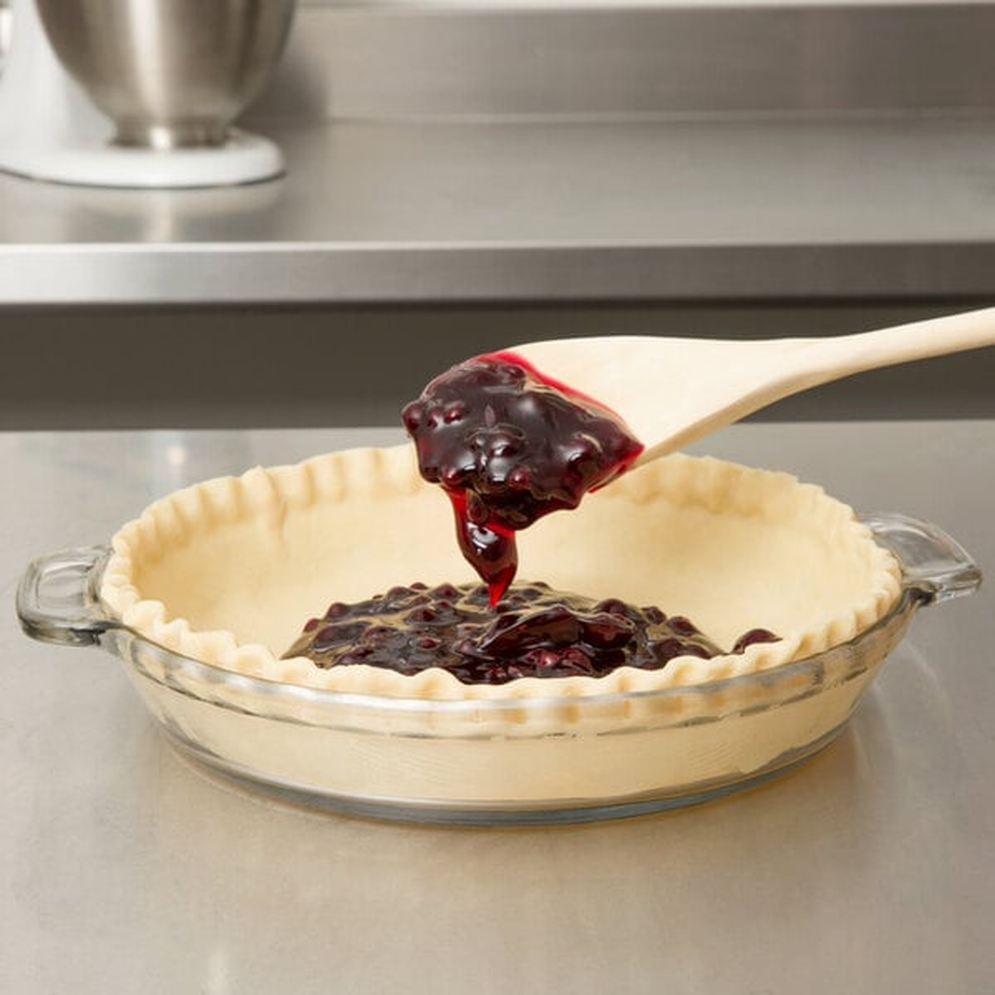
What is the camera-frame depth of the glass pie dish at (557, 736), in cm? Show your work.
Edge pixels: (18, 622), (981, 586)
True size across the view ≈ 34.2 cm
Size in the image = √((981 − 18)² + (622 − 586)²) = 964 px
Focal length ≈ 3260 px
Depth = focal length × true size / size in the image = 3260 × 34.2 / 964 = 115.7 cm
